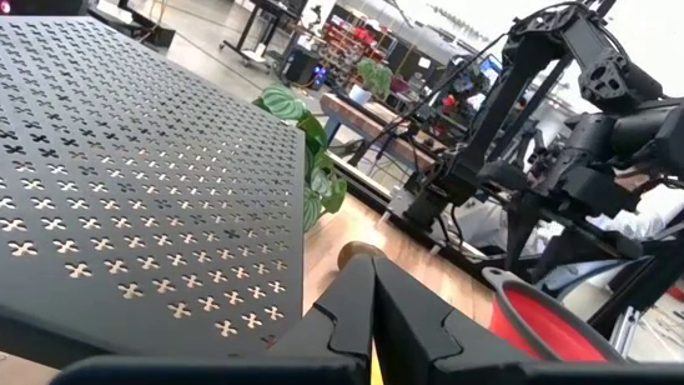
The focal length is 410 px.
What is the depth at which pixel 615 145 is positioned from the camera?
1.430ft

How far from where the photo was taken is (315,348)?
59mm

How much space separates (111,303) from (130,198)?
2.07 inches

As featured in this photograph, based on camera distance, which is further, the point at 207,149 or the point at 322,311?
the point at 207,149

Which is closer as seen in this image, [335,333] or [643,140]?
[335,333]

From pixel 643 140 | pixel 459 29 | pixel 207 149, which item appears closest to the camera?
pixel 207 149

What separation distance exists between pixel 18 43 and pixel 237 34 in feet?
15.037

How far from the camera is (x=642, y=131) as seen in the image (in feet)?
1.350

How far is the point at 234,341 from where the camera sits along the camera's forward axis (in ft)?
0.395

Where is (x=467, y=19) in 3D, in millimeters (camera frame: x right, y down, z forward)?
(1187, -1642, 3928)

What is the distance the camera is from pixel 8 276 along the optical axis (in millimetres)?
100

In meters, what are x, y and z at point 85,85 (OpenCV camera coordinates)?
(-0.137, -0.057, 0.212)

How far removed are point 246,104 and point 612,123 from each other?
15.19 inches

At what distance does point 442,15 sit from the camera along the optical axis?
3.985m

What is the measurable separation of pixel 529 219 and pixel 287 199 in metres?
0.341

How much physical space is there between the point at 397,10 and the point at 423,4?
0.255 meters

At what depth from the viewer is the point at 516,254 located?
47.5cm

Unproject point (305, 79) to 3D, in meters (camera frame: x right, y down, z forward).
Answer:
(-0.387, -1.165, 4.215)

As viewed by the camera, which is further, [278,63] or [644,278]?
[278,63]

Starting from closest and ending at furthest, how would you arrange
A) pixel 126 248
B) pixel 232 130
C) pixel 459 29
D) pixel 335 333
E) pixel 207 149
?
pixel 335 333
pixel 126 248
pixel 207 149
pixel 232 130
pixel 459 29

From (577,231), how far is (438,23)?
3995 mm

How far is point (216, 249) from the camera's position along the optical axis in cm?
15.1

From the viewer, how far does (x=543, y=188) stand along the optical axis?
1.485 ft
